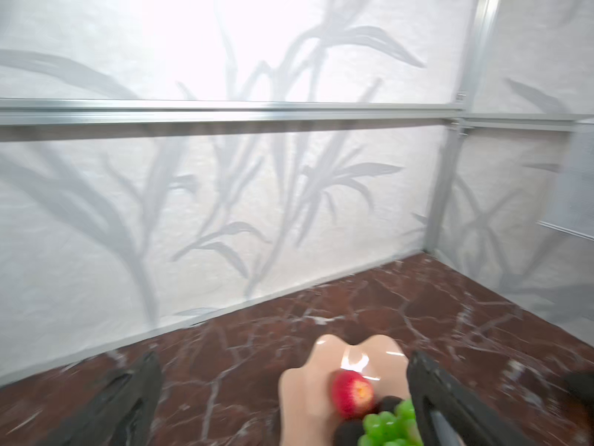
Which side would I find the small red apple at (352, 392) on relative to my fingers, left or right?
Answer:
right
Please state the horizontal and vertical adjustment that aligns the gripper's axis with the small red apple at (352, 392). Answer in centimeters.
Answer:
right: 9cm and down: 25cm
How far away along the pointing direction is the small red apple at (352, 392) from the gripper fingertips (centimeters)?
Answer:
14cm
